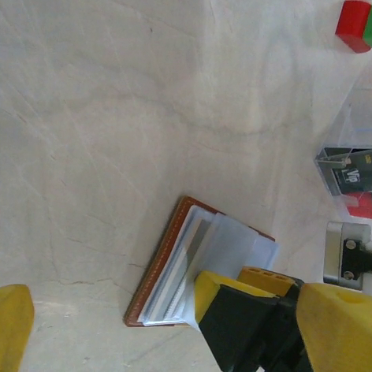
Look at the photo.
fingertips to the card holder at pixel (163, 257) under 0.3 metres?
Yes.
